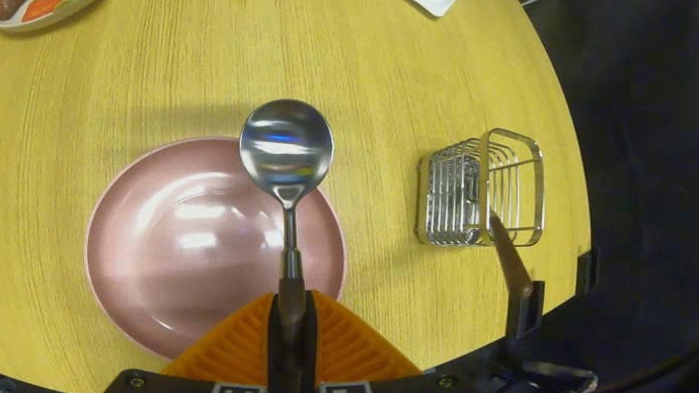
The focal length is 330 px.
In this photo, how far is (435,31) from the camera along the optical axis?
0.35 meters

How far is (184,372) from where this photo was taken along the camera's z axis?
76 mm

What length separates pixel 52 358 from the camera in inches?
6.36

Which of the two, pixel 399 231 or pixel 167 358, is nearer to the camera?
pixel 167 358

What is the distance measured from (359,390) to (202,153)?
201mm

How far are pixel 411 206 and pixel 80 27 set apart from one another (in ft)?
1.25

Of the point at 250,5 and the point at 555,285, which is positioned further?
the point at 555,285

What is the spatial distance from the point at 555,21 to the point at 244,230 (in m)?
0.86

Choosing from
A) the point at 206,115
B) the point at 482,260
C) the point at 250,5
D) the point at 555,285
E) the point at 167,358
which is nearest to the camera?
the point at 167,358

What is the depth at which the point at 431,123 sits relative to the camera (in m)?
0.32

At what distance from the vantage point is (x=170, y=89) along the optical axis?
232 millimetres

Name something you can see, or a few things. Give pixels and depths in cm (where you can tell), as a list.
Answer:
- pink plate (178, 245): 21.6 cm
- brown-handled utensil (511, 262): 18.1 cm
- wire cutlery holder (482, 187)
- metal spoon (286, 147): 15.0 cm
- yellow table (168, 75): 23.2 cm

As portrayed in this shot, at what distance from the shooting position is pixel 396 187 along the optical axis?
29.7cm

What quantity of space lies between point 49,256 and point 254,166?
0.20 m

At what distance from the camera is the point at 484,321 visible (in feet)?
1.05

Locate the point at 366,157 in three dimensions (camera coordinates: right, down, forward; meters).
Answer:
(0.015, -0.039, 0.290)

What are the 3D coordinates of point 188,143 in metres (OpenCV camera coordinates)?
(-0.109, -0.041, 0.206)

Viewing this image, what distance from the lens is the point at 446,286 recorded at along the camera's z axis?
1.002ft
